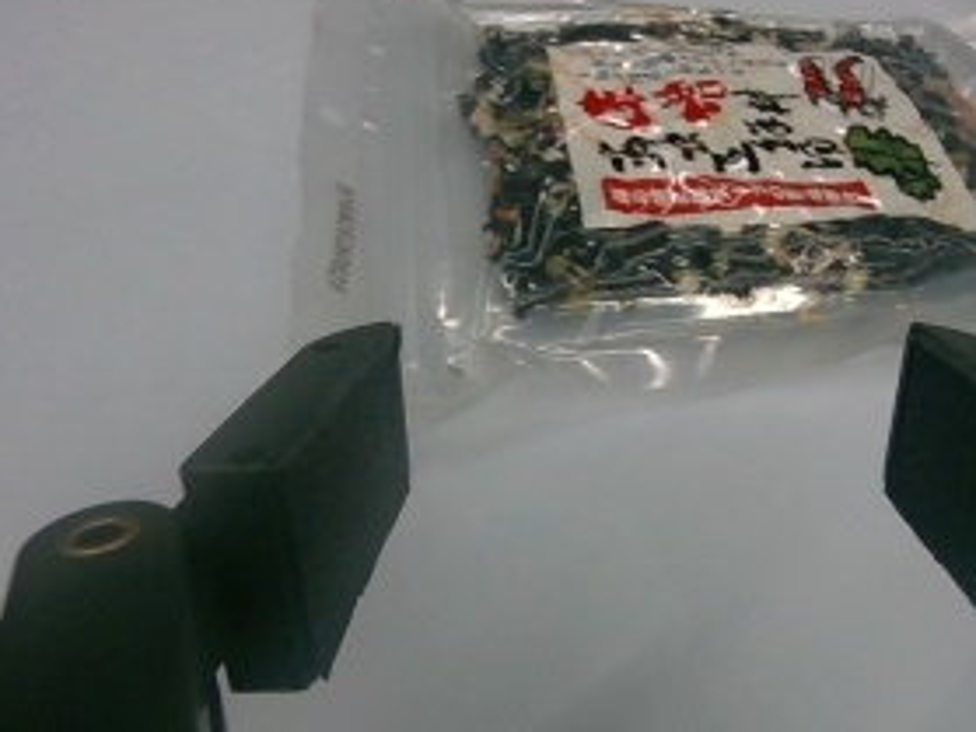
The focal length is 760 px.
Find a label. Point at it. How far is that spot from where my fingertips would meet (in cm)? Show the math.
Where the fingertips would meet: pixel (635, 363), depth ≈ 10.8 cm
Label: pixel (722, 134), depth ≈ 22.9 cm
Ahead = object depth − fingertip depth = 22.9 − 10.8 = 12.1 cm
Right of the fingertips ≈ 3.2 cm
Down from the fingertips ≈ -7.4 cm
Straight-line distance = √(ahead² + right² + down²) = √(12.1² + 3.2² + (-7.4)²) = 14.5 cm
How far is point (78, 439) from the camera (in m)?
0.166
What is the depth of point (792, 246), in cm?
20.4
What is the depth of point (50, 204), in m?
0.210
